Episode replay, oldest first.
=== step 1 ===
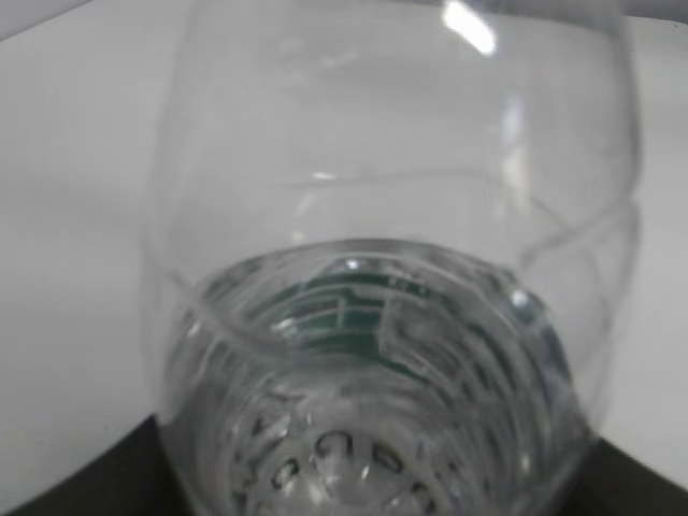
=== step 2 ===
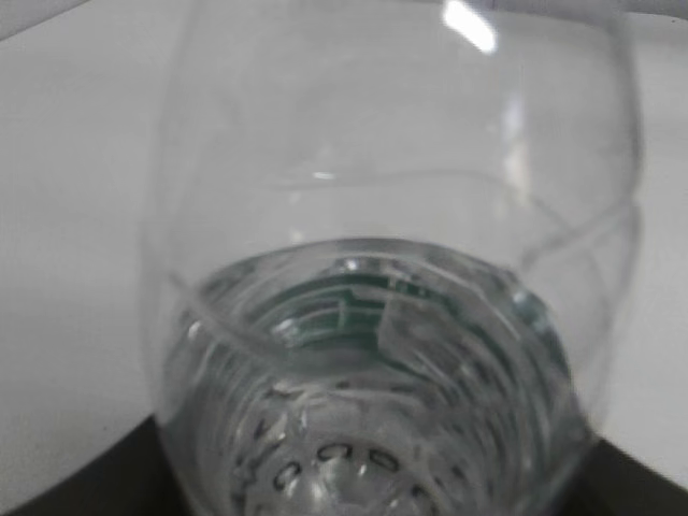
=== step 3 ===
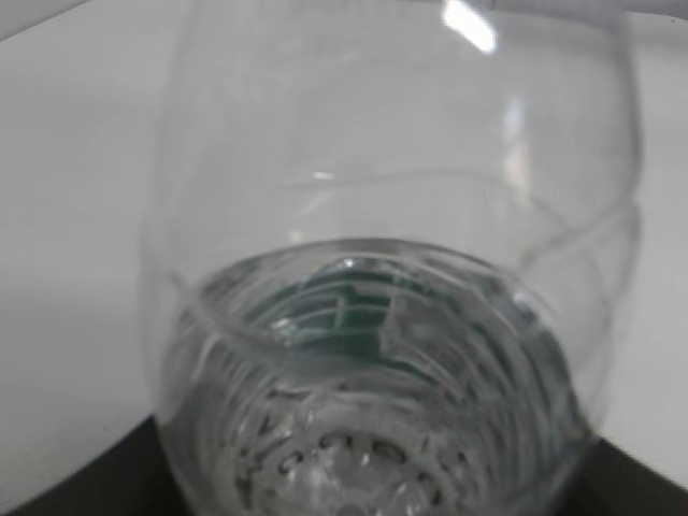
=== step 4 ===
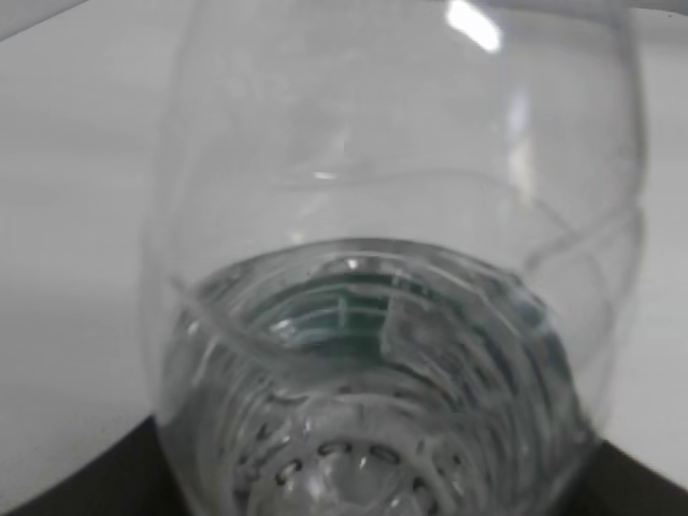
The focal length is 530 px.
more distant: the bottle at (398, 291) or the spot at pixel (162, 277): spot at pixel (162, 277)
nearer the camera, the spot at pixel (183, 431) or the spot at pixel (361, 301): spot at pixel (183, 431)
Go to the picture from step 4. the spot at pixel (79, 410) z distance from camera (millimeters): 167
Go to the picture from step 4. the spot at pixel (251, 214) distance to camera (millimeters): 259
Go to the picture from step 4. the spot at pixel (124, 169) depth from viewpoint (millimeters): 281
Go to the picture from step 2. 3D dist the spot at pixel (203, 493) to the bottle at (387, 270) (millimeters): 126
